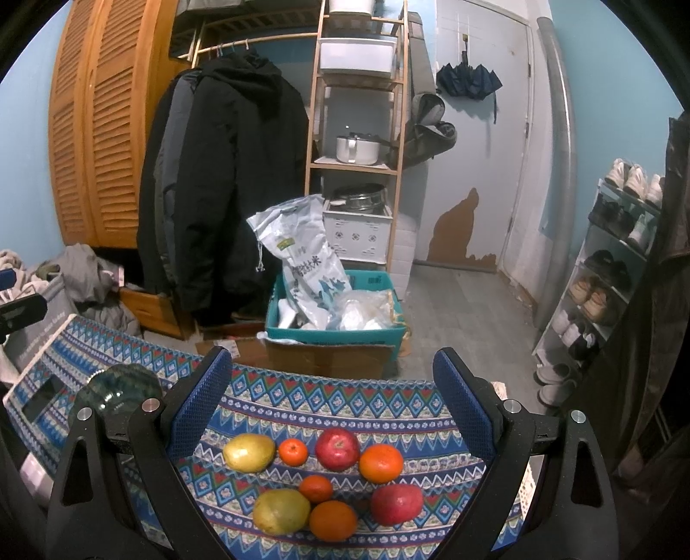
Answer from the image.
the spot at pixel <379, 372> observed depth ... 29.3 in
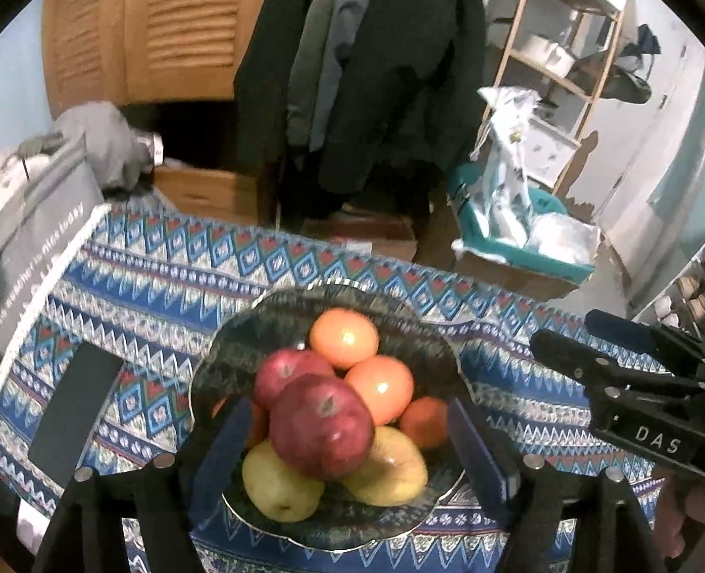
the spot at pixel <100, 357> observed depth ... 9.7 in
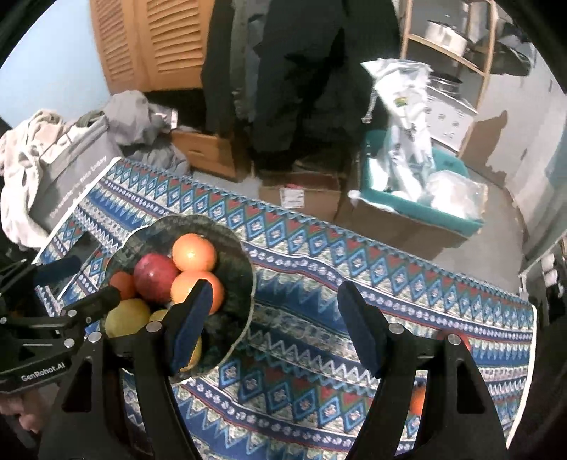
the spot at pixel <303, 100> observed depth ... 18.5 in
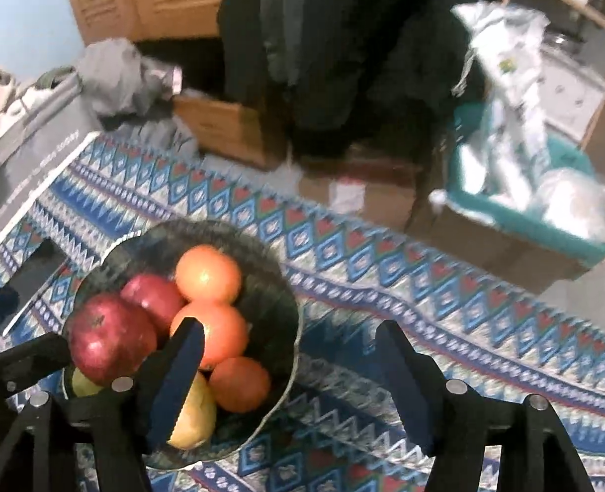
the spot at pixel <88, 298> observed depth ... 10.6 in
